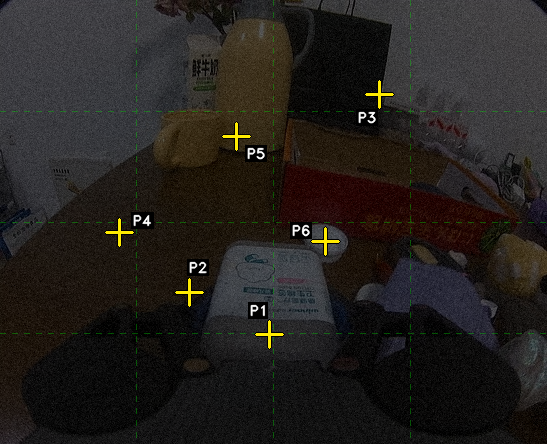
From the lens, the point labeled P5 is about 41.7 cm away.
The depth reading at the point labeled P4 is 22.4 cm.
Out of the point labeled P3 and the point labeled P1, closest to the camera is the point labeled P1.
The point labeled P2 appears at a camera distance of 18.0 cm.
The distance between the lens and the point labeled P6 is 22.1 cm.
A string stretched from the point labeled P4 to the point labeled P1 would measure 20.4 cm.
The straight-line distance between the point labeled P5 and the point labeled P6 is 28.0 cm.
